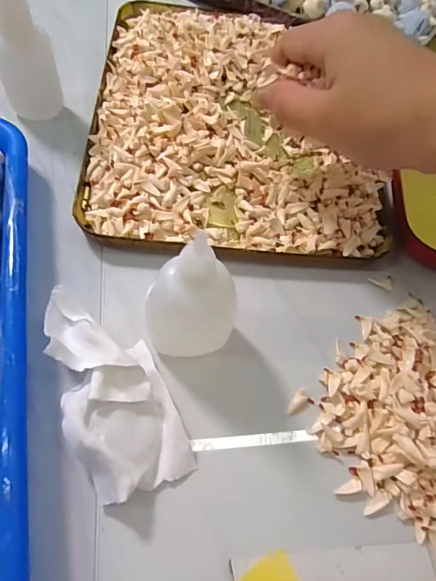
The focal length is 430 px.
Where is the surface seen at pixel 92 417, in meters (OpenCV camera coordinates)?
(-0.059, 0.060, 0.205)

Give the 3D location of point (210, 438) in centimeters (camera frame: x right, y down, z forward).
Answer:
(-0.4, 7.6, 22.1)

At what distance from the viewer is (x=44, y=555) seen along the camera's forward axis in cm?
19.0

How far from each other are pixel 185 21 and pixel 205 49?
0.032 metres

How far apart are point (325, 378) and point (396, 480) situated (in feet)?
0.195

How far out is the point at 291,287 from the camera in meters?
0.264

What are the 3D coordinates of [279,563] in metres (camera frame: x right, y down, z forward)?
(0.028, 0.123, 0.194)

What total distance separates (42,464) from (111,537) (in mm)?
47

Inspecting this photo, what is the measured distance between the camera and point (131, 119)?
297 millimetres

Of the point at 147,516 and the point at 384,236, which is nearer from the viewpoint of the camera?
the point at 147,516

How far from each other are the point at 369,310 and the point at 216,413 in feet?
0.372

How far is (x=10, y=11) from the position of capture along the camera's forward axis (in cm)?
24.7

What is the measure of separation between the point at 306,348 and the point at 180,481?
0.100 meters

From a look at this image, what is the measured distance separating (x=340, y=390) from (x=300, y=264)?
81mm

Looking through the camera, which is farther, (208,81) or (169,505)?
(208,81)

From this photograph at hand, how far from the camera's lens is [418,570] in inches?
7.83

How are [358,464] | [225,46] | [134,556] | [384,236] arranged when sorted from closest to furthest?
1. [134,556]
2. [358,464]
3. [384,236]
4. [225,46]

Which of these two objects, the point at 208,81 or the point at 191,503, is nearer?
the point at 191,503

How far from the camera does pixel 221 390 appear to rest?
0.768 feet

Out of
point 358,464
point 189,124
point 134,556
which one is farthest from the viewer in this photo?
point 189,124

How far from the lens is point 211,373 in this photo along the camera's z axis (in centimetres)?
23.7

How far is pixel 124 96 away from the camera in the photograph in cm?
30.7

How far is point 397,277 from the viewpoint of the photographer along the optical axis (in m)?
0.277
